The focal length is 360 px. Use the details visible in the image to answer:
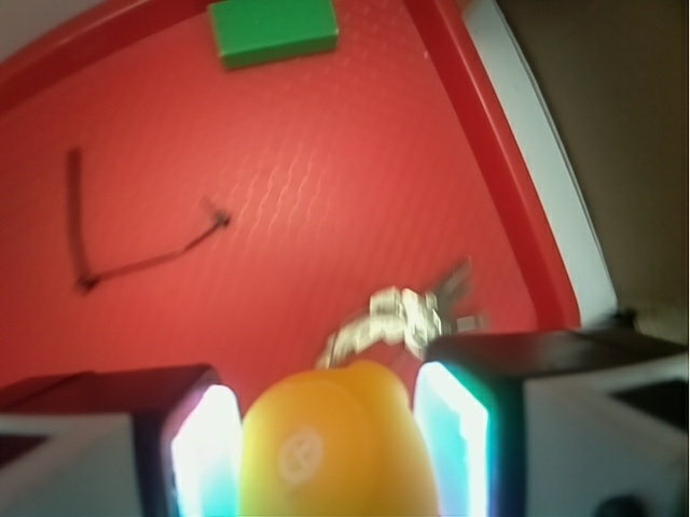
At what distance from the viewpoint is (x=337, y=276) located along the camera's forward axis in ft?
0.658

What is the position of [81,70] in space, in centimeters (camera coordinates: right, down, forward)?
(-13.1, -10.3, 17.6)

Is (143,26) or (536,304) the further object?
(536,304)

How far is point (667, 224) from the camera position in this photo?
172mm

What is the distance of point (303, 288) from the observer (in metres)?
0.199

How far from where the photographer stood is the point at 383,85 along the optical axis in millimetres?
192

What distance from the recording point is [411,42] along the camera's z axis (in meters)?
0.190

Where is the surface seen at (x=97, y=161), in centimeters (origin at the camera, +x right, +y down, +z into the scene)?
(-12.2, -5.4, 18.2)

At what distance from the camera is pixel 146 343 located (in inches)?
7.66

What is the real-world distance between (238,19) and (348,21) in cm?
5.9

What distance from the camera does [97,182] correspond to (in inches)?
7.21

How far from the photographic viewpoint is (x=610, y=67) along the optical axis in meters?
0.160

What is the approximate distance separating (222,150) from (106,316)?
0.111 m

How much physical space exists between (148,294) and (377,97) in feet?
0.543

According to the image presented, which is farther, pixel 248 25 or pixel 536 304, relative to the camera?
pixel 536 304

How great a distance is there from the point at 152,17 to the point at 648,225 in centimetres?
28.9

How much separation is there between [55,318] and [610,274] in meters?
0.340

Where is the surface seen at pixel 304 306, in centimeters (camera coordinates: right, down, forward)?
(-1.3, 2.4, 20.1)

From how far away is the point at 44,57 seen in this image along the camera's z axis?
0.163 metres

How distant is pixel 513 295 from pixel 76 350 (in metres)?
0.256
